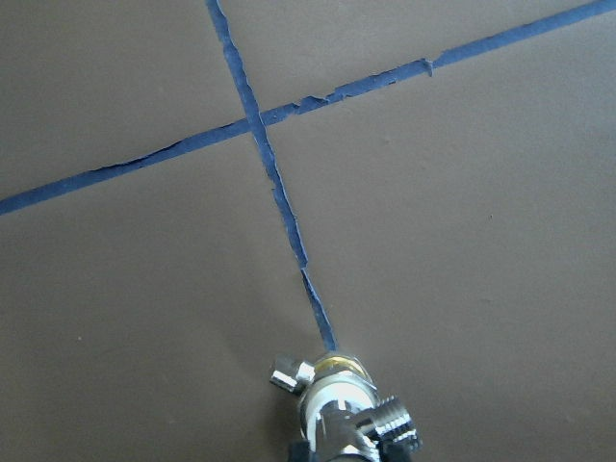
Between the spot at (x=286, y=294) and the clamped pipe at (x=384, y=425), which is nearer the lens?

clamped pipe at (x=384, y=425)

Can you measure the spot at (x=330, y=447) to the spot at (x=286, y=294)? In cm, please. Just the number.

15.1

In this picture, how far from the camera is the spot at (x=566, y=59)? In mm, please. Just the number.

311

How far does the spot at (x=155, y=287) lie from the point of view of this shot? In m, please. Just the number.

0.298

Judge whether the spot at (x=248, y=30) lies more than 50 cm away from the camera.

Nope

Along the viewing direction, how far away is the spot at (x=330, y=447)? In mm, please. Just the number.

152

